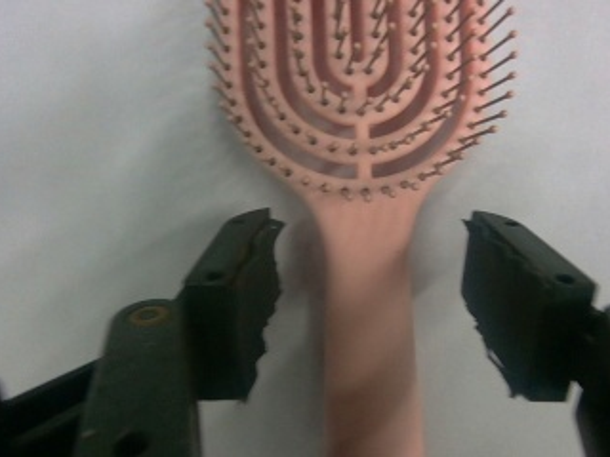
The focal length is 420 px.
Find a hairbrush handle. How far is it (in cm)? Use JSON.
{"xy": [366, 315], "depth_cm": 8.8}
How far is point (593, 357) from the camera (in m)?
0.066
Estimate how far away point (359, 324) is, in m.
0.088
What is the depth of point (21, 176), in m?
0.119
